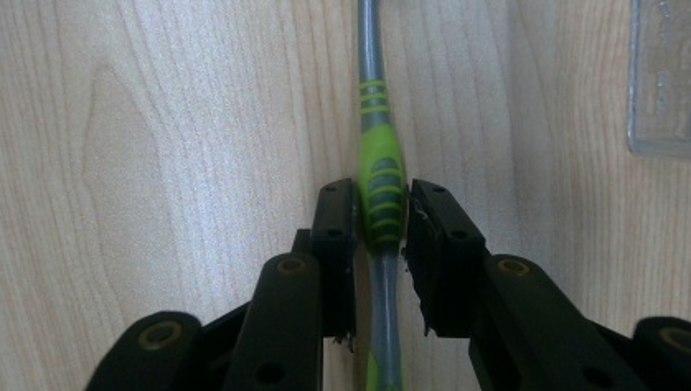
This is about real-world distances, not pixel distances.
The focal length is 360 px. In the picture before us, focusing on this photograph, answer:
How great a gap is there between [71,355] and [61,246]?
37 millimetres

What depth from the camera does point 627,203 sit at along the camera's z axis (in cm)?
11.8

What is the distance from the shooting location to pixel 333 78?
0.104 metres

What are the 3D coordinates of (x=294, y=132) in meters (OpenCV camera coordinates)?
(-0.015, -0.019, 0.107)

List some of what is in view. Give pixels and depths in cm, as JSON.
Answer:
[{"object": "green ribbed grip", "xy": [385, 172], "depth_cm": 8.3}, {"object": "wooden table", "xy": [185, 131], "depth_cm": 10.4}]

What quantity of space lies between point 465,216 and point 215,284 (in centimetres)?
8.0

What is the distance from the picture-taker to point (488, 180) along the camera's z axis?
11.3cm

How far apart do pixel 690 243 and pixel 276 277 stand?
14.2cm

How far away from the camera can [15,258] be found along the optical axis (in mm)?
108

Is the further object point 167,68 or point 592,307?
point 592,307

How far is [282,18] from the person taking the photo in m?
0.100

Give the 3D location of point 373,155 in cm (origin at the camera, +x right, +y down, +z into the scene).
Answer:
(0.7, -0.9, 8.5)

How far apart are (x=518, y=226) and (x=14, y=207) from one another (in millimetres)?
155

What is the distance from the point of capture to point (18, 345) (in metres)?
0.113

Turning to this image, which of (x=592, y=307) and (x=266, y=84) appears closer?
(x=266, y=84)

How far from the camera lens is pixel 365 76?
101 mm

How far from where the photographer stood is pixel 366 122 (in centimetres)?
9.9
